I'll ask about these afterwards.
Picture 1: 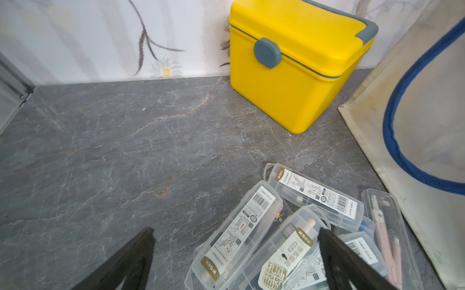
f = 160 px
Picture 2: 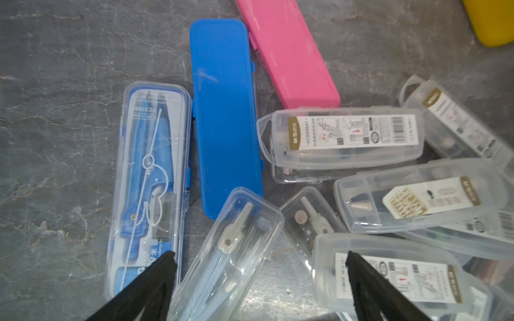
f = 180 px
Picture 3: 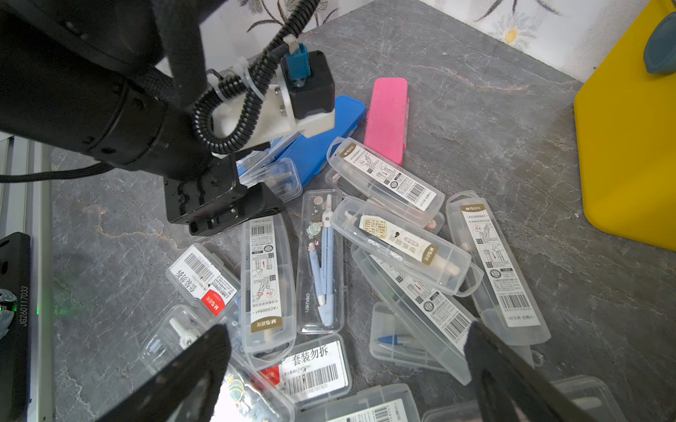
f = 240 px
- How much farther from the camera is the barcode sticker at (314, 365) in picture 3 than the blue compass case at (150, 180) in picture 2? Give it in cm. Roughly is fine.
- 6 centimetres
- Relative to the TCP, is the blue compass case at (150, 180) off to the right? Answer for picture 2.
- no
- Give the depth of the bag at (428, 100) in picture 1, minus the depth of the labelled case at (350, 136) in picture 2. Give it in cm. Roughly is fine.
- 7 centimetres
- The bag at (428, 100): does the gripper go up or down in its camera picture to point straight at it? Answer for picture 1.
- up
